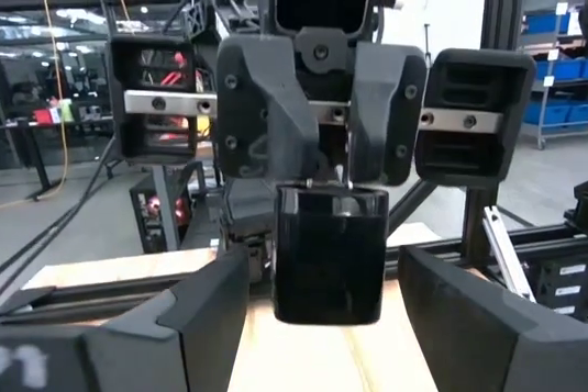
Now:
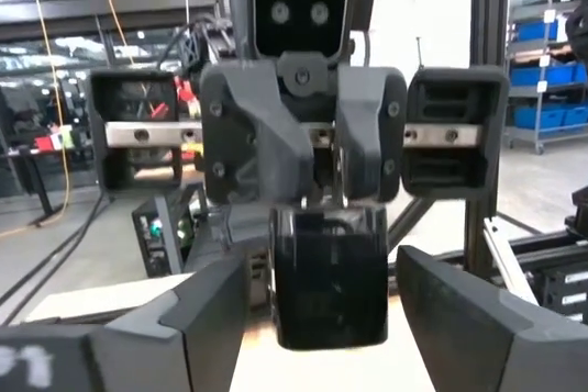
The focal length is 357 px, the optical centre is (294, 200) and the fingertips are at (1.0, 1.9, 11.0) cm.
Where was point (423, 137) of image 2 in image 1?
[440, 122]
